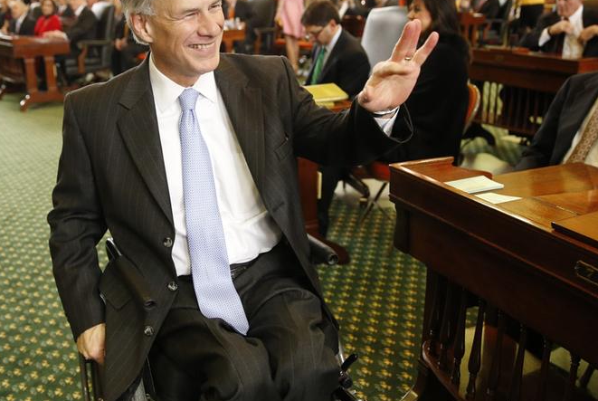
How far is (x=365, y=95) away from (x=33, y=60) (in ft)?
24.5

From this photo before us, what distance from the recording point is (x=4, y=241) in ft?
12.4

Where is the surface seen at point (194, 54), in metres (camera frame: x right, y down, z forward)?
(-0.25, -0.35, 1.57)

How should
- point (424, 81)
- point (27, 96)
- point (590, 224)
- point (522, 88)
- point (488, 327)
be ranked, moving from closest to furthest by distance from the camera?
point (590, 224) < point (488, 327) < point (424, 81) < point (522, 88) < point (27, 96)

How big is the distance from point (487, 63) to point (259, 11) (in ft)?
17.5

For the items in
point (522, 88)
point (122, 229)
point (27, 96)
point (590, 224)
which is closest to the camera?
point (590, 224)

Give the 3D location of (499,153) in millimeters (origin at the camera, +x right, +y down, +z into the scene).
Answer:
(1710, -400, 5487)

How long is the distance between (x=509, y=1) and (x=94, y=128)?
11.6 metres

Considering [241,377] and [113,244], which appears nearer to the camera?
[241,377]

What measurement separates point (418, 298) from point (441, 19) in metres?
1.46

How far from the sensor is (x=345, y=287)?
3124mm

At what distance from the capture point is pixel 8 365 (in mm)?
2559

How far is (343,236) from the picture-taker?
12.3 ft

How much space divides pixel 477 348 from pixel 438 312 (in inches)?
7.1

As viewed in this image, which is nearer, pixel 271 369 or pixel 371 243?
pixel 271 369

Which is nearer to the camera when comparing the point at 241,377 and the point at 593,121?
the point at 241,377

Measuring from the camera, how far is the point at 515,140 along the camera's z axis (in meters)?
5.99

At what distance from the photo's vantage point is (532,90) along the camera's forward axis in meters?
4.95

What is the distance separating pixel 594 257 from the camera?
1.19m

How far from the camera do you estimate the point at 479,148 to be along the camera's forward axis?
18.5 feet

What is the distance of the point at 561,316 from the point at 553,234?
0.62 ft

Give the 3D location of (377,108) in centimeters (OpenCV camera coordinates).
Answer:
(19, -22, 153)

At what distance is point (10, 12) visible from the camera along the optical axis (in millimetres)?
11059
